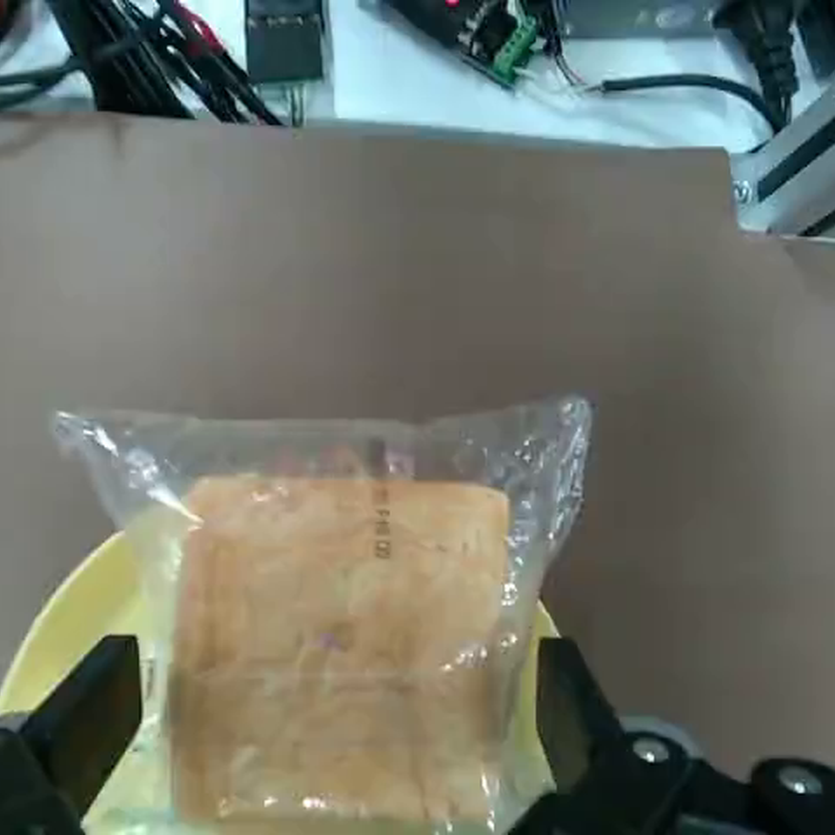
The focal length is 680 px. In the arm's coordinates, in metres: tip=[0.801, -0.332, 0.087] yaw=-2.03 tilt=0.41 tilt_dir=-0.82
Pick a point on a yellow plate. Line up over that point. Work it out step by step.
Yellow plate: at (94, 604)
Going straight down, the gripper lands at: (342, 645)
Offset right in the picture ≈ -0.075 m
Offset up in the picture ≈ 0.009 m
Picture right, in the arm's axes = (cos(yaw), sin(yaw)) = (cos(-2.03), sin(-2.03)) = (-0.443, -0.896)
Picture up, in the arm's axes = (-sin(yaw), cos(yaw)) = (0.896, -0.443)
Move = offset right · picture right + offset up · picture up = -0.075 · (-0.443, -0.896) + 0.009 · (0.896, -0.443) = (0.041, 0.063) m
Goal = tip + move = (0.801, -0.332) + (0.041, 0.063) = (0.842, -0.269) m
Distance to move = √(0.041² + 0.063²) = 0.075 m
Lined up to begin with (within 0.02 m)? 0.075 ≥ 0.02, so no
